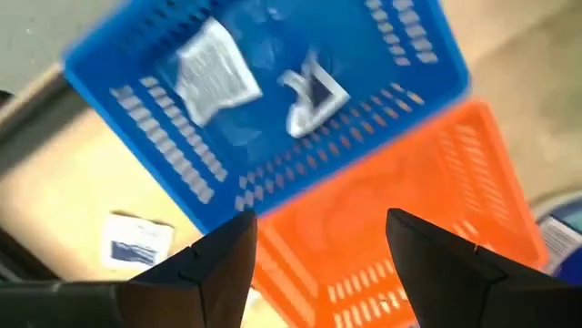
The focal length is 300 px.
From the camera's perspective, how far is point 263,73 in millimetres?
177

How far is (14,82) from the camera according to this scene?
0.182 metres

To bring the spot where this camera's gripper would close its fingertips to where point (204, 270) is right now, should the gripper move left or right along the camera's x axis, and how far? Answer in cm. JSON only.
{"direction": "left", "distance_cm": 2.9}

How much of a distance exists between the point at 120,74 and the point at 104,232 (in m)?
0.132

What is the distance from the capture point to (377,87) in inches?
7.00

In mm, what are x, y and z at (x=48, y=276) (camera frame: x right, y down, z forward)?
(-193, 86, 229)

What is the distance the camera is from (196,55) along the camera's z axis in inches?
6.63

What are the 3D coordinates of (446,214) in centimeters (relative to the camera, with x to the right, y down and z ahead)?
(11.0, 3.4, 21.0)

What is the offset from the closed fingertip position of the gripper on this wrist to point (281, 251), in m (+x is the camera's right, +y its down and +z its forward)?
(-0.019, 0.040, 0.097)

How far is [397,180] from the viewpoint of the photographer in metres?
0.203

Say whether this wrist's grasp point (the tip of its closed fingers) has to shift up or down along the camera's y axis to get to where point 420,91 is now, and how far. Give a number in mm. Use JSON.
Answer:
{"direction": "up", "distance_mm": 57}

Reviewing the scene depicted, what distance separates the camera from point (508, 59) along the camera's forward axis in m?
0.178

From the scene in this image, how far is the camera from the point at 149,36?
0.146m

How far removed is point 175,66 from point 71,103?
0.066 m

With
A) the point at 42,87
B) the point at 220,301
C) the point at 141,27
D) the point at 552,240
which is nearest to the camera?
the point at 220,301

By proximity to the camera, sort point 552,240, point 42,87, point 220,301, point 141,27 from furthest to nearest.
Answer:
point 552,240 → point 42,87 → point 141,27 → point 220,301

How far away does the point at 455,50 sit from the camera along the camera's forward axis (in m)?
0.124

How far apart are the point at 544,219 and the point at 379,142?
6.75 inches

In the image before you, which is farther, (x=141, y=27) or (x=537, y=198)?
(x=537, y=198)

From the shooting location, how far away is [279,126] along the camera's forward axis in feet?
0.618

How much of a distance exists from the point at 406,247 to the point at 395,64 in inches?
4.74

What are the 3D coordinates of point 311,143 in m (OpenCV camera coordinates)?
(0.011, -0.014, 0.179)

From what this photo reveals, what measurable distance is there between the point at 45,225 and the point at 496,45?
334mm

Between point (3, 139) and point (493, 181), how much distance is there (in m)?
0.288

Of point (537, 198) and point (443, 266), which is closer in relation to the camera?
point (443, 266)

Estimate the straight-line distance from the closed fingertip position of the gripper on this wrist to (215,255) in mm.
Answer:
49

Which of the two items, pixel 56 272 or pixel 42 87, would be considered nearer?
pixel 42 87
